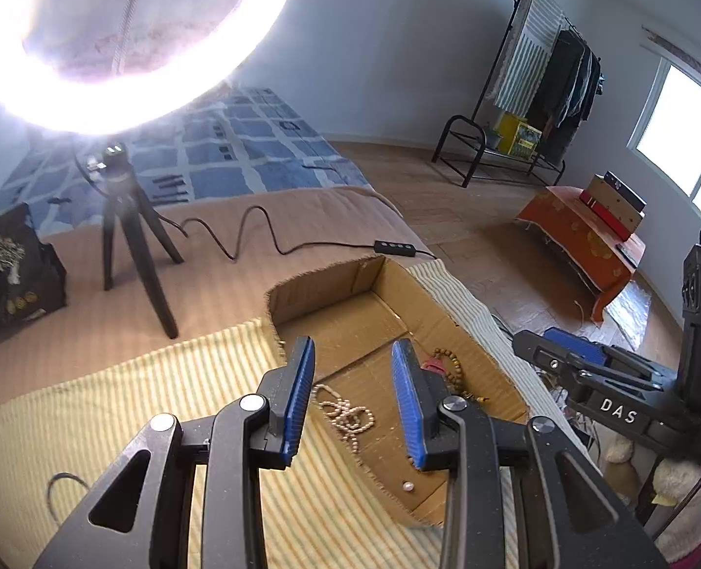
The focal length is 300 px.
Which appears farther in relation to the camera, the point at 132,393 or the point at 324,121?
the point at 324,121

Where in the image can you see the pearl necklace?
(348, 414)

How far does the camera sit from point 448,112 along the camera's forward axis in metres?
1.815

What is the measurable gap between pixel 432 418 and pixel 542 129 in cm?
254.5

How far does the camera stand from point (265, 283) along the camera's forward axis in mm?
373

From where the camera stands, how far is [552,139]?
1771 mm

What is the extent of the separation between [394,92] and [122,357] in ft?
6.165

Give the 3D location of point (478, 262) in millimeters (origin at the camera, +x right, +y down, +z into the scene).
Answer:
(512, -84, 1134)

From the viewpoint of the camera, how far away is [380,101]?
1572mm

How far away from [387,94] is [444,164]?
2.015 feet

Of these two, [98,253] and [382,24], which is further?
[382,24]

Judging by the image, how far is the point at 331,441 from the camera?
25.4cm

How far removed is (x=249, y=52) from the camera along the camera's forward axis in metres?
0.184

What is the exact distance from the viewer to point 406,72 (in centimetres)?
146.7

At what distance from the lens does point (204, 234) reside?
401mm

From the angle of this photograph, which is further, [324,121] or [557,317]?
[324,121]

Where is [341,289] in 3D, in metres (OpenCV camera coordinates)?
(-0.011, 0.006, 0.357)

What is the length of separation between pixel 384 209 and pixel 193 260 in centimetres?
36.7
